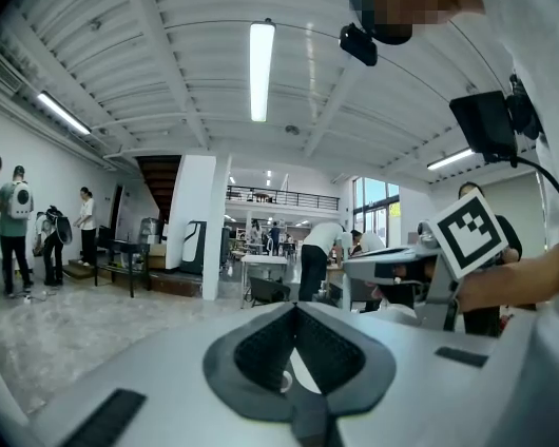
What's the depth of point <193, 214> in this frame?
305 cm
Is the gap between the camera and point <363, 129> smaller than 100 cm? Reply YES or NO.
NO
Figure out whether point <306, 185> or point <200, 257> is nearer the camera.
point <200, 257>
is the camera less than 150 cm away from point <415, 141>
Reply YES or NO.
NO
how far away is point <344, 122> from the camera in this shot
197 cm
